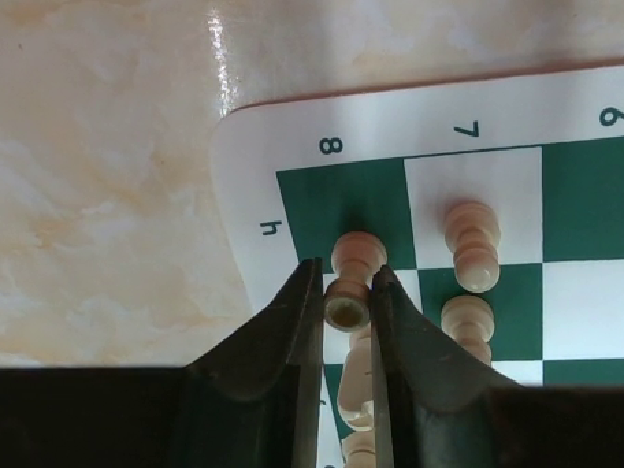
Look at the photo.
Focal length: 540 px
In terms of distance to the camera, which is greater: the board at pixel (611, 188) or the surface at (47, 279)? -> the surface at (47, 279)
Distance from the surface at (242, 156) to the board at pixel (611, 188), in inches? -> 4.1 in
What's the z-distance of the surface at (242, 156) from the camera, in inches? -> 6.2 in
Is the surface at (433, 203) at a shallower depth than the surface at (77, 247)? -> yep
